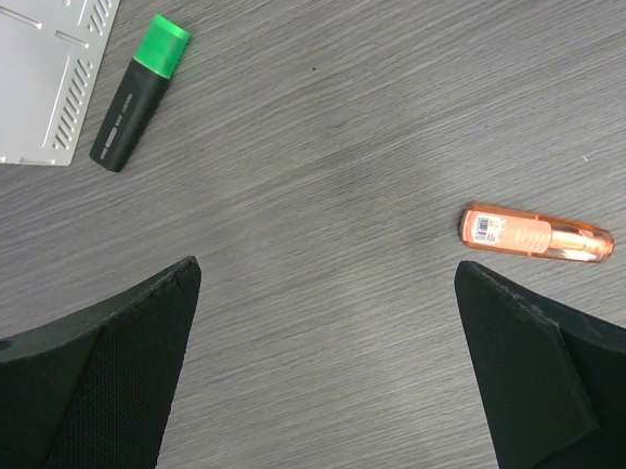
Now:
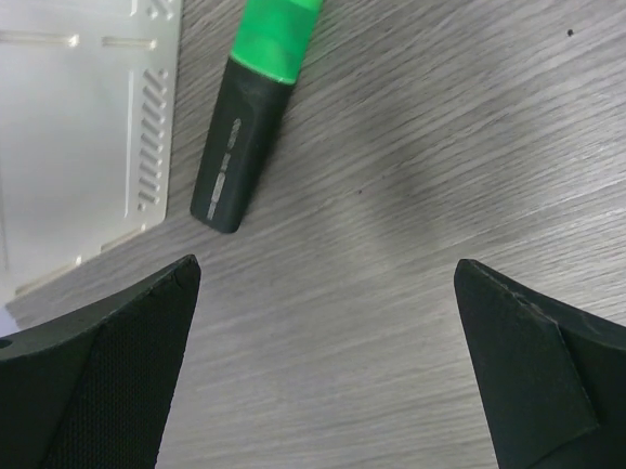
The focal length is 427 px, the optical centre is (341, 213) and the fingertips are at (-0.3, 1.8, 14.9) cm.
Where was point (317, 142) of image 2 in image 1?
[179, 118]
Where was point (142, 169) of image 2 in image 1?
[61, 120]
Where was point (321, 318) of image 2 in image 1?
[168, 240]
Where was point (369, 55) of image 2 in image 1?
[214, 70]
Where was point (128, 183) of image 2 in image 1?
[50, 124]
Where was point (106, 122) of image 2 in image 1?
[46, 79]
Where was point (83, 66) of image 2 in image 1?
[40, 44]
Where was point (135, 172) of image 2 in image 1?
[56, 120]
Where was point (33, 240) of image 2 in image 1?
out of view
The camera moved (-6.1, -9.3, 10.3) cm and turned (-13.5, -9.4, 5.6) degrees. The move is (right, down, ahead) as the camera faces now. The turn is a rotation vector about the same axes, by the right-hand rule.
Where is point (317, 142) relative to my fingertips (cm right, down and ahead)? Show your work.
Match in image 1: (179, 118)
Lens distortion: small
With the camera's turn undone = (179, 118) rotated by (13.5, 9.4, -5.6) degrees = (232, 26)
Disparity in y = 26 - 142 = -116 px
Pixels from centre = 26 - 213 = -187 px
Depth = (focal length · move down - pixels from centre · move ahead) / disparity = (427 · (-9.3) - (-187) · 10.3) / (-116) = (-3971.1 - (-1926.1)) / (-116) = -2045 / (-116) = 17.6 cm
Right of the camera = (x - centre x) · depth / focal length = (317 - 341) · 17.6 / 427 = -1.0 cm
Down from the camera = (y - centre y) · depth / focal length = (142 - 213) · 17.6 / 427 = -2.9 cm
From the fingertips = (right, down, depth) - fingertips = (-1.0, -2.9, 17.6) - (-0.3, 1.8, 14.9) = (-0.7, -4.7, 2.7) cm
Between the fingers? no
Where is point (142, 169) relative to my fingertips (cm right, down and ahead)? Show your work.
Match in image 1: (61, 120)
Lens distortion: small
With the camera's turn undone = (61, 120) rotated by (13.5, 9.4, -5.6) degrees = (125, 46)
Disparity in y = 46 - 169 = -123 px
Pixels from centre = 46 - 213 = -167 px
Depth = (focal length · move down - pixels from centre · move ahead) / disparity = (427 · (-9.3) - (-167) · 10.3) / (-123) = (-3971.1 - (-1720.1)) / (-123) = -2251 / (-123) = 18.3 cm
Right of the camera = (x - centre x) · depth / focal length = (142 - 341) · 18.3 / 427 = -8.5 cm
Down from the camera = (y - centre y) · depth / focal length = (169 - 213) · 18.3 / 427 = -1.9 cm
From the fingertips = (right, down, depth) - fingertips = (-8.5, -1.9, 18.3) - (-0.3, 1.8, 14.9) = (-8.2, -3.7, 3.4) cm
Between the fingers? no
